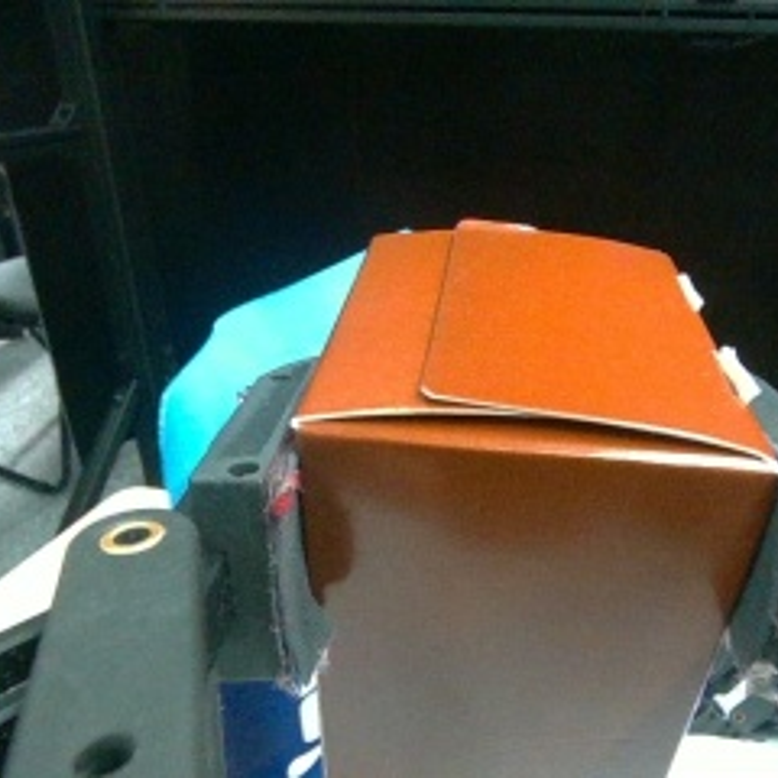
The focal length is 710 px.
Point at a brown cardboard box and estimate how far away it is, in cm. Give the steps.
Location: (539, 465)
Endpoints: (306, 500), (773, 500)
Size in pixels = 773 - 306 = 467 px
Actual size ≈ 5.2 cm
Distance from the camera = focal length × actual size / size in pixels = 710 × 5.2 / 467 = 7.9 cm
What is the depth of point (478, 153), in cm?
108.3
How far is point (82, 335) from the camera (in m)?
1.34
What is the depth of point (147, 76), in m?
1.22
